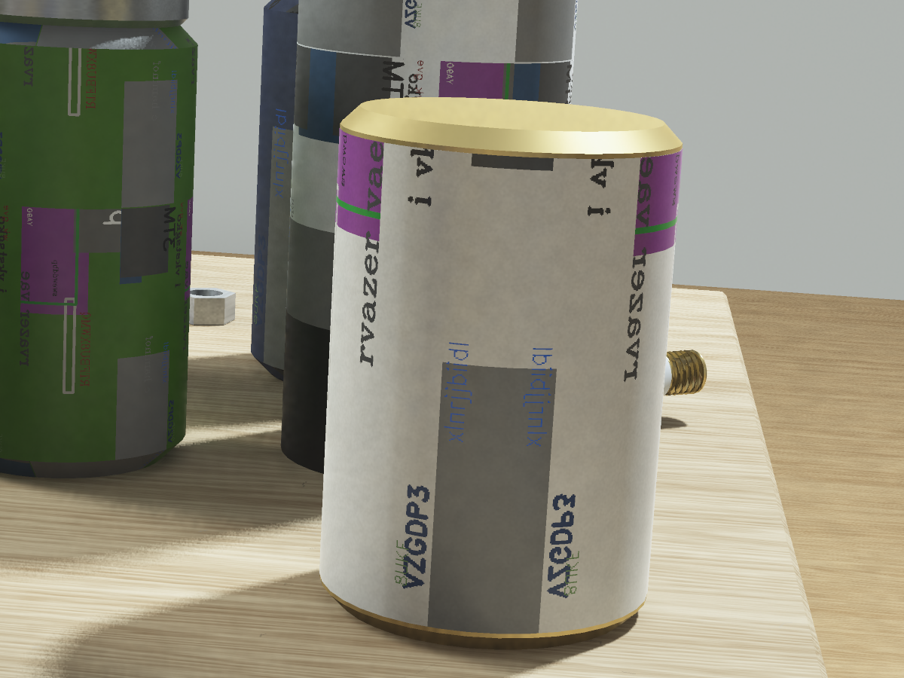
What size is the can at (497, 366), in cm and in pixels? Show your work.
Real span ≈ 12.2 cm
Opposite edges: (481, 647), (513, 100)
Span in the image = sqrt((513 - 481)^2 + (647 - 100)^2) = 548 px
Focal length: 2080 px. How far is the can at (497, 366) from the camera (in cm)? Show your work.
Distance from the camera = focal length * real span / span in the image = 2080 * 12.2 / 548 = 46.3 cm
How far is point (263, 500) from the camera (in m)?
0.54
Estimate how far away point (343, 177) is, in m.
0.44
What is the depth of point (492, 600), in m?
0.43
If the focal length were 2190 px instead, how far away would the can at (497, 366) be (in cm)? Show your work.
Distance from the camera = focal length * real span / span in the image = 2190 * 12.2 / 548 = 48.8 cm
